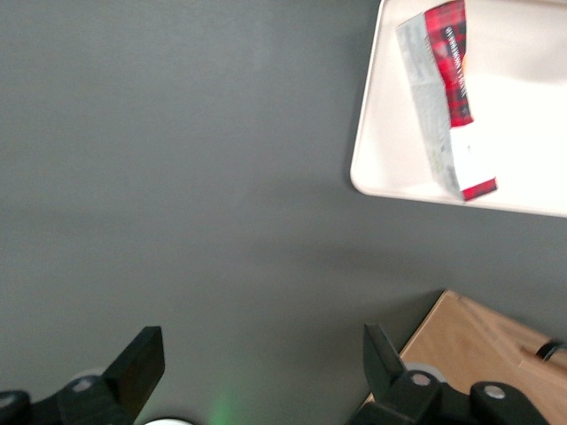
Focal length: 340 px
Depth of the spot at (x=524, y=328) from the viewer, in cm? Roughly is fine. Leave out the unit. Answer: 57
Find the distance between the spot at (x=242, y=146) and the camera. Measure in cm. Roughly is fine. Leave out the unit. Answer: 48
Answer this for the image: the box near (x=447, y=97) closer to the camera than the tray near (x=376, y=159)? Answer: yes
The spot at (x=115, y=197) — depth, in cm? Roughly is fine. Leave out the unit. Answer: 50
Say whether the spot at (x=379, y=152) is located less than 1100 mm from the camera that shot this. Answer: yes
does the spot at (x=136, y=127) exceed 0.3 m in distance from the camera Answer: yes
